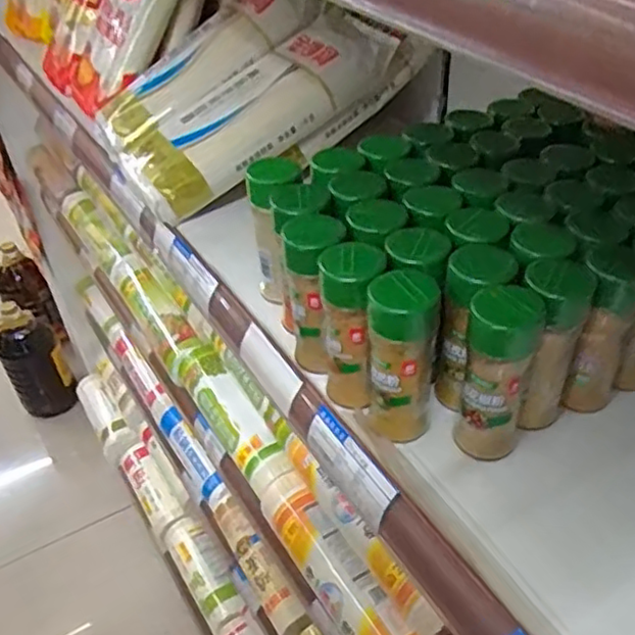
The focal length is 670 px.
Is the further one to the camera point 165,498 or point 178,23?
point 165,498

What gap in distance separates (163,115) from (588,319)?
0.505m

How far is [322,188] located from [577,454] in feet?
0.813

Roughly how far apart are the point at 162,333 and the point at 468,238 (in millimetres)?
591

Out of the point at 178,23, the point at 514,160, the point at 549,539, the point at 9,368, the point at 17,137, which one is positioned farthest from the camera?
the point at 9,368

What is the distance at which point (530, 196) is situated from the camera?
463 millimetres

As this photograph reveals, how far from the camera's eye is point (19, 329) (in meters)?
1.799

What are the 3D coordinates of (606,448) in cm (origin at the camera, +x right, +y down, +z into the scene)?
(18.6, 8.4, 41.3)

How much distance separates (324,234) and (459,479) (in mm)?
174

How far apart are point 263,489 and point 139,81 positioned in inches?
18.38

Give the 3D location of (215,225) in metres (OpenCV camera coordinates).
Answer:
(-0.093, -0.085, 0.645)

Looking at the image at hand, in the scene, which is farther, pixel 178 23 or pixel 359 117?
pixel 178 23

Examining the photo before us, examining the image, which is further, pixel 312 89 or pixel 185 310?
pixel 185 310

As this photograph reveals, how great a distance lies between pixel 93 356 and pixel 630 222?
1439 mm

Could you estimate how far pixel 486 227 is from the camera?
1.401 ft

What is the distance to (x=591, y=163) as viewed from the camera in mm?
502

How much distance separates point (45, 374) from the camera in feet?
6.134

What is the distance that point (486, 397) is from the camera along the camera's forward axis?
381 mm

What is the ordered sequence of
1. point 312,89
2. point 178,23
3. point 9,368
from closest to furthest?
point 312,89, point 178,23, point 9,368

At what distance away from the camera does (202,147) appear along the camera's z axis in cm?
65.8

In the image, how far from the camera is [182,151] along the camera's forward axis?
658mm

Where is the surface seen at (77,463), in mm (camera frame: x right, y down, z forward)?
(-691, 425, 1965)

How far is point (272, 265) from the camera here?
1.719ft
